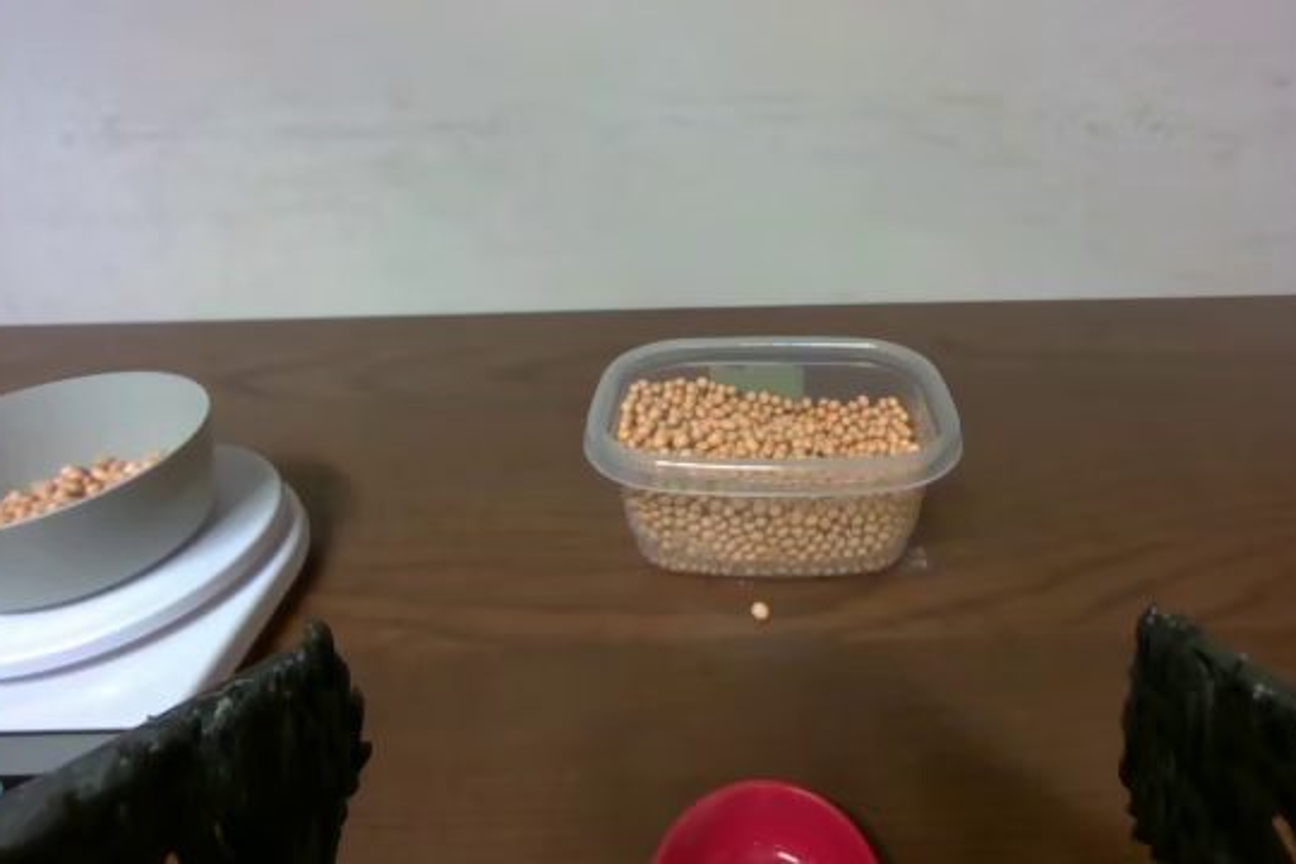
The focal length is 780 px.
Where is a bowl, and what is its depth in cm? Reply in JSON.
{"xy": [49, 560], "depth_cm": 26.9}
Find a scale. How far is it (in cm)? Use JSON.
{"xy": [87, 663], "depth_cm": 28.5}
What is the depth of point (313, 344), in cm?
58.2
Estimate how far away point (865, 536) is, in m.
0.330
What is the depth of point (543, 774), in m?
0.271
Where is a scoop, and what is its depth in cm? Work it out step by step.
Position in the image: (759, 824)
Edges: (675, 822), (850, 822)
Span in pixels = 850 − 675 = 175 px
Physical span ≈ 4.9 cm
Depth = focal length × physical span / span in pixels = 780 × 4.9 / 175 = 21.8 cm
